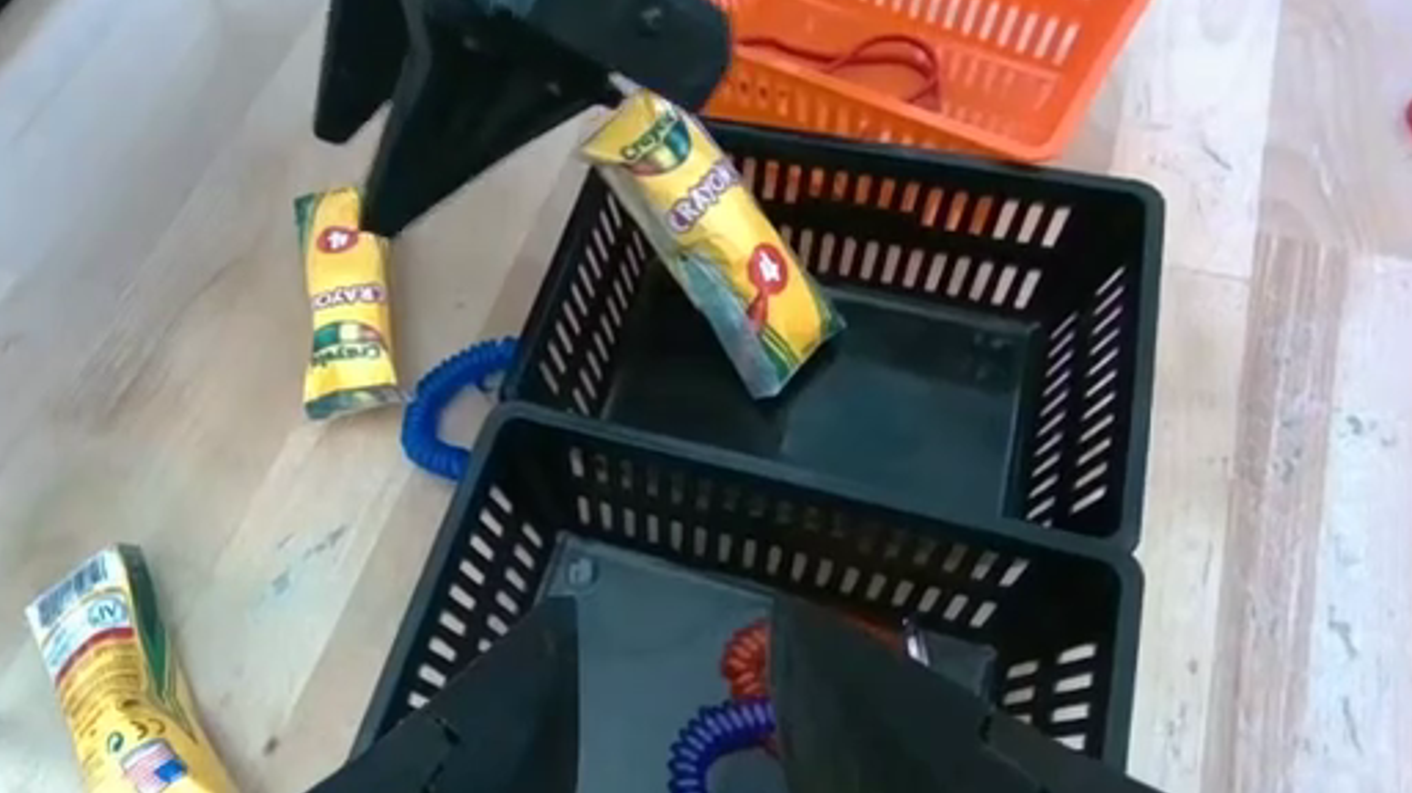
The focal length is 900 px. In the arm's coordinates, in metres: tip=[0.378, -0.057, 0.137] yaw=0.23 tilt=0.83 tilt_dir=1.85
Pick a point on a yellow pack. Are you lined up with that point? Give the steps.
Yellow pack: pixel (667, 169)
Where the gripper would land if lowered straight down: (656, 791)
Gap right in the picture ≈ 0.008 m
Gap up in the picture ≈ 0.154 m
Picture right, in the arm's axes = (cos(yaw), sin(yaw)) = (cos(0.23), sin(0.23)) = (0.974, 0.228)
Picture up, in the arm's axes = (-sin(yaw), cos(yaw)) = (-0.228, 0.974)
Move = gap right × picture right + gap up × picture up = 0.008 × (0.974, 0.228) + 0.154 × (-0.228, 0.974) = (-0.027, 0.152) m
Target = tip + move = (0.378, -0.057) + (-0.027, 0.152) = (0.351, 0.095) m
Distance to move = √((-0.027)² + 0.152²) = 0.154 m
Lined up (within 0.02 m)? 0.154 ≥ 0.02, so no
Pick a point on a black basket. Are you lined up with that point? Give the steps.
Black basket: pixel (653, 527)
Where the gripper would land if lowered straight down: (656, 791)
Gap right in the picture ≈ 0.001 m
Gap up in the picture ≈ 0.067 m
Picture right, in the arm's axes = (cos(yaw), sin(yaw)) = (cos(0.23), sin(0.23)) = (0.974, 0.228)
Picture up, in the arm's axes = (-sin(yaw), cos(yaw)) = (-0.228, 0.974)
Move = gap right × picture right + gap up × picture up = 0.001 × (0.974, 0.228) + 0.067 × (-0.228, 0.974) = (-0.014, 0.065) m
Target = tip + move = (0.378, -0.057) + (-0.014, 0.065) = (0.364, 0.008) m
Distance to move = √((-0.014)² + 0.065²) = 0.066 m
Lined up (within 0.02 m)? 0.066 ≥ 0.02, so no
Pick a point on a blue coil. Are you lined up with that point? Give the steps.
Blue coil: pixel (433, 452)
Where the gripper would land if lowered straight down: (656, 791)
Gap right in the picture ≈ -0.067 m
Gap up in the picture ≈ 0.102 m
Picture right, in the arm's axes = (cos(yaw), sin(yaw)) = (cos(0.23), sin(0.23)) = (0.974, 0.228)
Picture up, in the arm's axes = (-sin(yaw), cos(yaw)) = (-0.228, 0.974)
Move = gap right × picture right + gap up × picture up = -0.067 × (0.974, 0.228) + 0.102 × (-0.228, 0.974) = (-0.089, 0.084) m
Target = tip + move = (0.378, -0.057) + (-0.089, 0.084) = (0.289, 0.027) m
Distance to move = √((-0.089)² + 0.084²) = 0.122 m
Lined up (within 0.02 m)? 0.122 ≥ 0.02, so no
